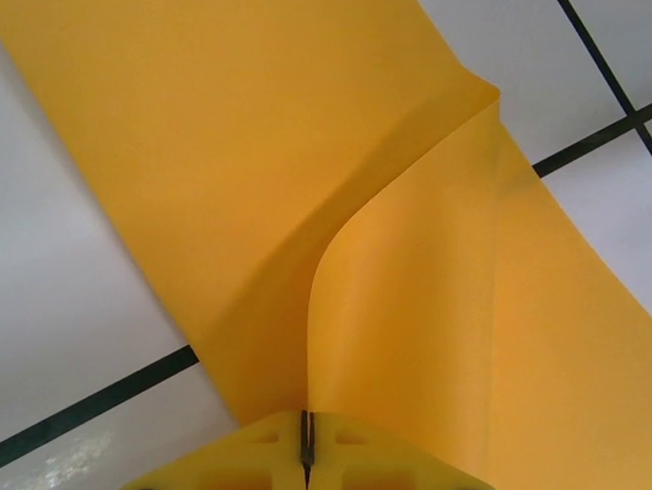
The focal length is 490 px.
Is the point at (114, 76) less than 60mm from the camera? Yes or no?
no
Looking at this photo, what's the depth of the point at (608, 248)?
12.9cm
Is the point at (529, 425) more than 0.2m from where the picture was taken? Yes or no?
no
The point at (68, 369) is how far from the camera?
8.6cm
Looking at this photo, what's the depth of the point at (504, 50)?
13.5cm
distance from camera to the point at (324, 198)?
10.8cm
